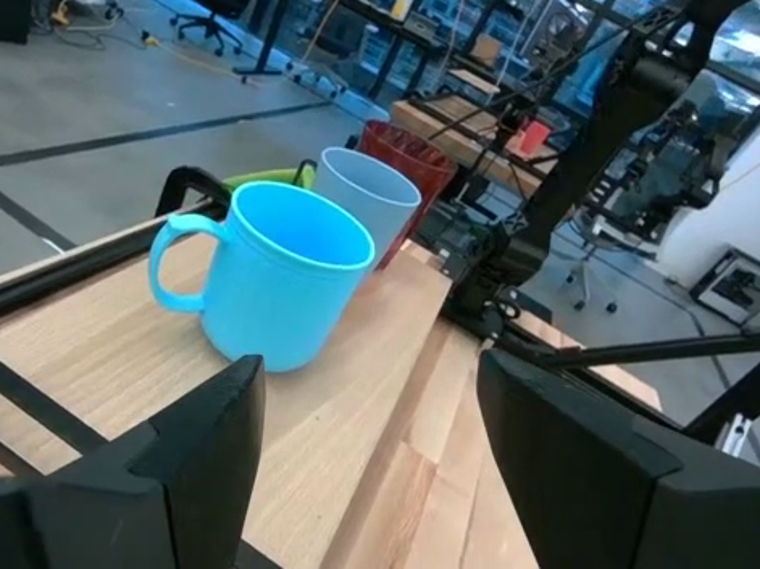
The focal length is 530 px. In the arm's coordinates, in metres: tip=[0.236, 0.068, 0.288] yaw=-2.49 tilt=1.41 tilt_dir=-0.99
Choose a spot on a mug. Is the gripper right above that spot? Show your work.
Mug: pixel (276, 271)
Where the gripper would land: below the image
Gap right in the image: about -0.007 m
Gap up in the image: about 0.151 m
Image right, in the arm's axes = (cos(yaw), sin(yaw)) = (cos(-2.49), sin(-2.49)) = (-0.795, -0.606)
Image up, in the arm's axes = (-sin(yaw), cos(yaw)) = (0.606, -0.795)
Move = gap right * image right + gap up * image up = -0.007 * (-0.795, -0.606) + 0.151 * (0.606, -0.795) = (0.097, -0.116) m
Target = tip + move = (0.236, 0.068) + (0.097, -0.116) = (0.333, -0.048) m
Distance to move = sqrt(0.097^2 + (-0.116)^2) = 0.151 m
Lined up (within 0.02 m)? 0.151 >= 0.02, so no
